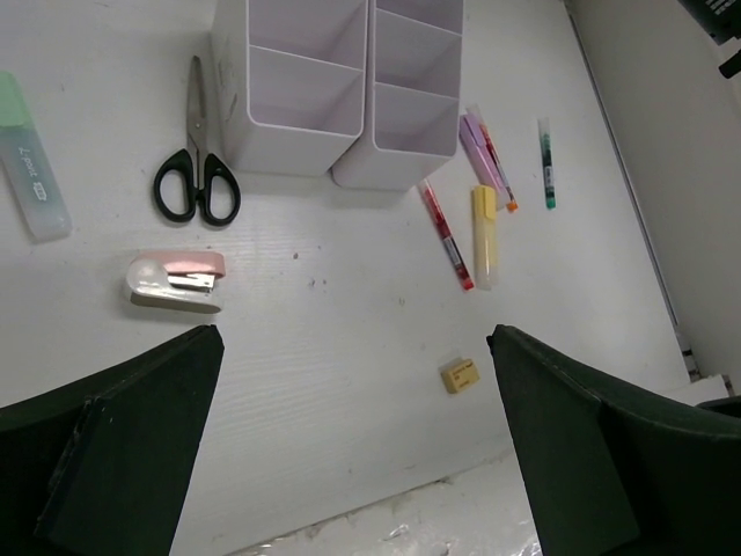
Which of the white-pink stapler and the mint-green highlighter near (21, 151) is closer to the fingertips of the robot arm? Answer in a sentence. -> Checking the white-pink stapler against the mint-green highlighter near (21, 151), the one nearer my gripper is the white-pink stapler.
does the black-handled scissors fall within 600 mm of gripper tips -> Yes.
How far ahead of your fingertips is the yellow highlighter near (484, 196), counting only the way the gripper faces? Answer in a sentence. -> In the gripper's forward direction, the gap from the tips to the yellow highlighter near (484, 196) measures 312 mm.
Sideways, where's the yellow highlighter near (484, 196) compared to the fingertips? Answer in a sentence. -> Laterally, the yellow highlighter near (484, 196) lies away from the gripper tips by 130 mm to the right.
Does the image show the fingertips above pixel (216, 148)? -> No.
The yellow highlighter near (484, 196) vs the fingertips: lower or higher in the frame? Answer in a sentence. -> The yellow highlighter near (484, 196) is higher in the frame.
